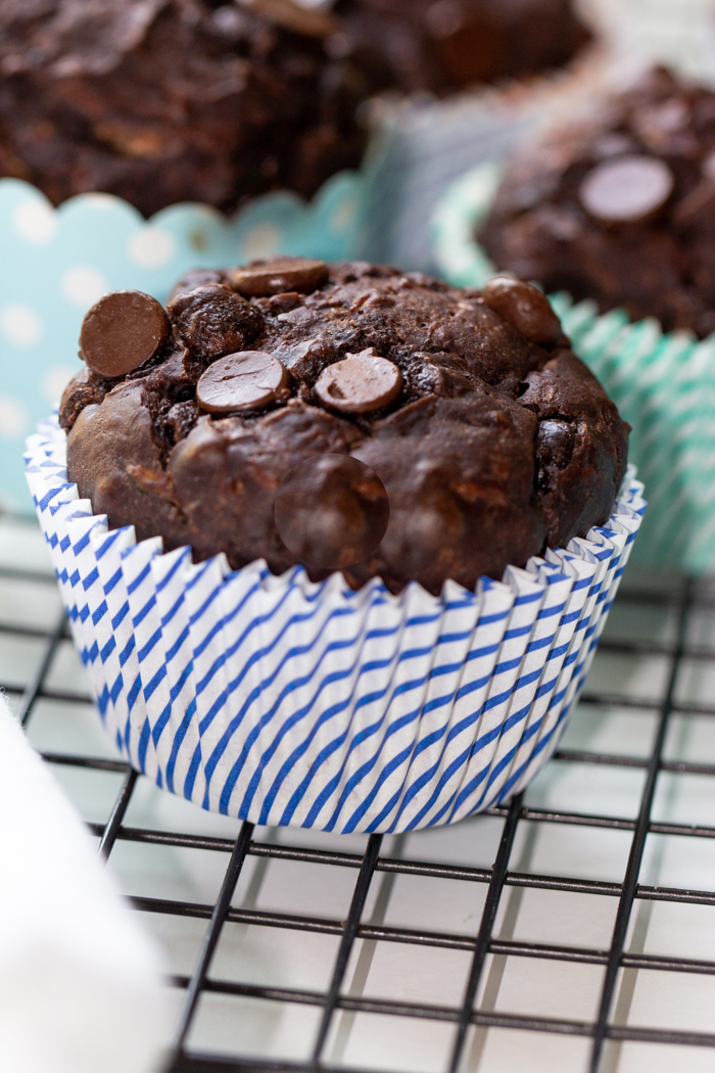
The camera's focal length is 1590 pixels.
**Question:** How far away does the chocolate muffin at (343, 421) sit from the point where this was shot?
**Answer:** The z-distance from the camera to the chocolate muffin at (343, 421) is 180 mm.

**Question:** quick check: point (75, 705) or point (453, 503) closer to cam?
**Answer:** Comparing point (75, 705) and point (453, 503), the smaller distance from the camera belongs to point (453, 503).

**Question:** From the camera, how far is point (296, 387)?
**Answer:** In camera coordinates, point (296, 387) has a depth of 185 mm.

